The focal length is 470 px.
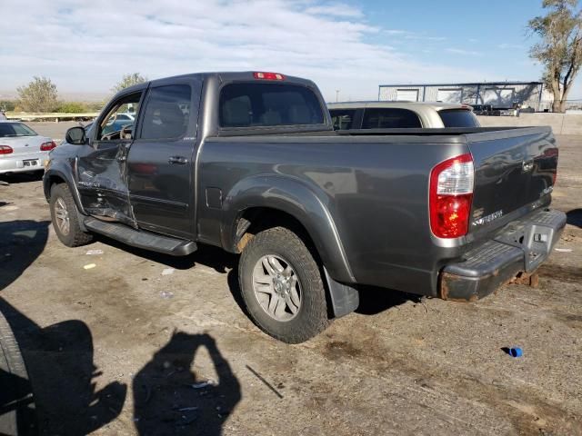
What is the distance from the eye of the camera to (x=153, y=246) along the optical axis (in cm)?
439

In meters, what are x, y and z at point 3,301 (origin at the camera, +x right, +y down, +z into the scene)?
(-2.71, 0.78, 4.45)

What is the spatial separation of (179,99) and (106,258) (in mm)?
2446

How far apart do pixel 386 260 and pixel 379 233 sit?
17 cm

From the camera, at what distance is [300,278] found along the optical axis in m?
3.38

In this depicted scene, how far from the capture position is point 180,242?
4.31 m

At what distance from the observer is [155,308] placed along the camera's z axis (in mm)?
4266

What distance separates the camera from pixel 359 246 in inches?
117

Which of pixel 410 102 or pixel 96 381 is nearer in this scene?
pixel 96 381

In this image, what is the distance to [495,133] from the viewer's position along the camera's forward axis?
118 inches

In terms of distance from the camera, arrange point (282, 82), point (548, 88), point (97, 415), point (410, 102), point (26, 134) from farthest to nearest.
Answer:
1. point (548, 88)
2. point (26, 134)
3. point (410, 102)
4. point (282, 82)
5. point (97, 415)

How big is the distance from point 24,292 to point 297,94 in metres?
3.38

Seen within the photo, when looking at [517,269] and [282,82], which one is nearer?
[517,269]

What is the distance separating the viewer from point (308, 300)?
132 inches

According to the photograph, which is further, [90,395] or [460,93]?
[460,93]

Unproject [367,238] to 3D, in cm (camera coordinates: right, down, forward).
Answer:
(47, 13, 291)

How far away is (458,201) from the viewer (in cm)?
262

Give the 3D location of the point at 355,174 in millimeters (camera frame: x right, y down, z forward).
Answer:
(393, -265, 2893)

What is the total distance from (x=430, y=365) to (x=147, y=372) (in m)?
1.95

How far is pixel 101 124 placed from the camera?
537cm

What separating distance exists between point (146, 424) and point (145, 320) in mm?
1402

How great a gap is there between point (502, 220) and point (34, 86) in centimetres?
6050

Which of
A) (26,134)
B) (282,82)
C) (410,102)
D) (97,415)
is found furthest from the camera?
(26,134)
